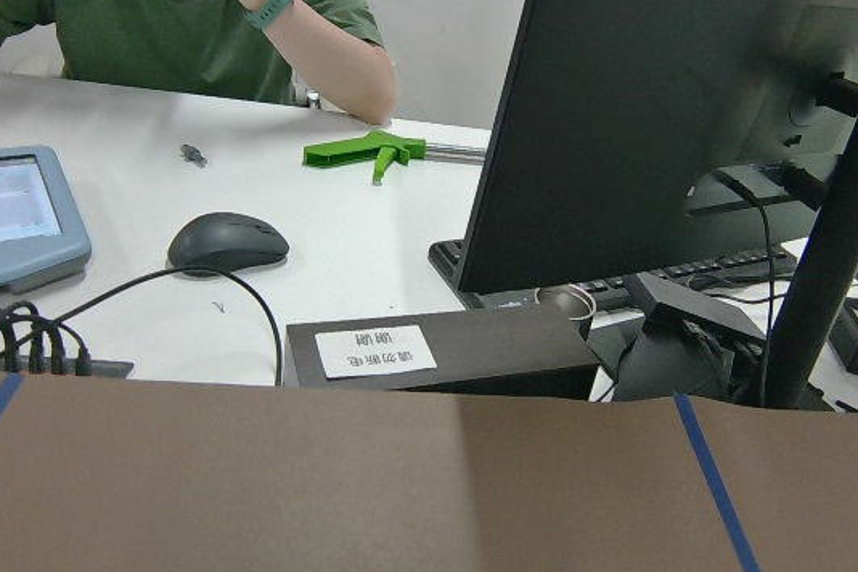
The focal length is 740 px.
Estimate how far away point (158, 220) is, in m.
0.754
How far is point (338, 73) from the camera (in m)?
0.974
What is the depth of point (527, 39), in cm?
41.2
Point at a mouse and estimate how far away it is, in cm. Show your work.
Position in the image: (217, 240)
Endpoints: (172, 241), (286, 241)
Apparent size = 286 - 172 = 114 px
True size ~ 10.3 cm
Distance = focal length * true size / apparent size = 740 * 10.3 / 114 = 66.9 cm
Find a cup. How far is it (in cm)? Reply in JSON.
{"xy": [571, 299], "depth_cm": 67.7}
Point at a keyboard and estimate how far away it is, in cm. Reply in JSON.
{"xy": [738, 269], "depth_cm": 85.2}
